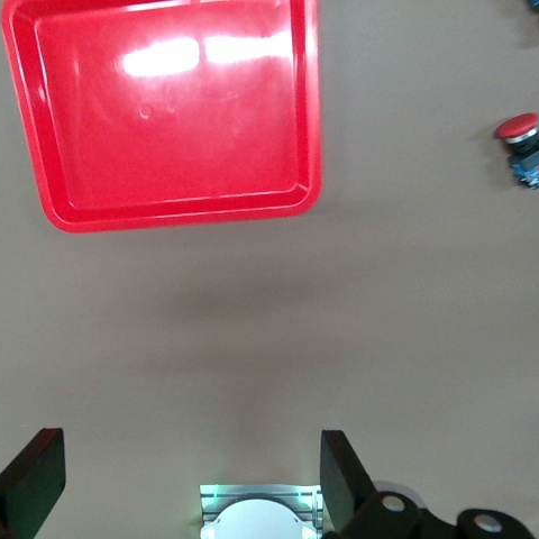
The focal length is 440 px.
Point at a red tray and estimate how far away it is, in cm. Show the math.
Position in the image: (162, 113)
Edges: (22, 117), (320, 109)
Size in the image = √((320 − 22)² + (117 − 109)²) = 298 px
Actual size ≈ 33.3 cm
Distance from the camera = focal length × actual size / size in the image = 440 × 33.3 / 298 = 49.2 cm
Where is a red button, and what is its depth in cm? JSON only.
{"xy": [529, 153], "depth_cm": 48.3}
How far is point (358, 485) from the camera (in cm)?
11.5
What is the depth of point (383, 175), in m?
0.519
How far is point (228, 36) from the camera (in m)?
0.474
